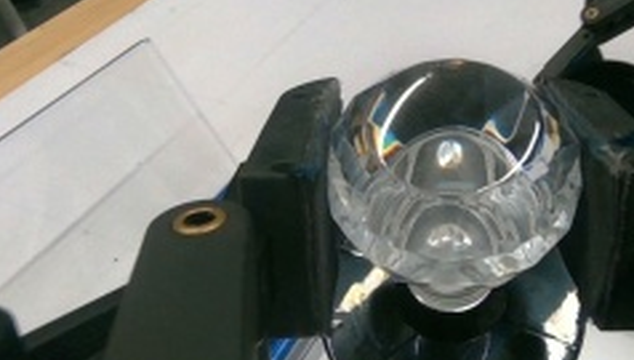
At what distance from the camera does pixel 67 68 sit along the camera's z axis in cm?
46.1

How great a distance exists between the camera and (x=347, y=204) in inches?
3.56

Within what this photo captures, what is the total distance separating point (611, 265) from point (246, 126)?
1.036ft

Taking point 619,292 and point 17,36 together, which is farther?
point 17,36

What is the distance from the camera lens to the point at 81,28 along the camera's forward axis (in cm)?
53.1

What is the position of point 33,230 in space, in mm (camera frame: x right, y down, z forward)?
(-116, 21, 262)

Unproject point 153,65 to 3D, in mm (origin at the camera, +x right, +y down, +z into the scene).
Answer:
(-77, -55, 291)

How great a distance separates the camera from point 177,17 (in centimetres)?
49.5

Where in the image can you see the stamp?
(451,177)

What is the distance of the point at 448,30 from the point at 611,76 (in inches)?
8.20

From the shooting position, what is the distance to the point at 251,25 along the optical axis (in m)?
0.47

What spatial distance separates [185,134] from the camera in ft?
1.01

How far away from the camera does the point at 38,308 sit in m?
0.30

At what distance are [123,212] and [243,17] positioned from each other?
21.0 centimetres

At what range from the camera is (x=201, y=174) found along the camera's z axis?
312 millimetres

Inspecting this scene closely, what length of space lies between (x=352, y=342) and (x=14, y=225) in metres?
0.20

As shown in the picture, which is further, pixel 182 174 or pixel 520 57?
pixel 520 57

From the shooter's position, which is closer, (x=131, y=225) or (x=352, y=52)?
(x=131, y=225)
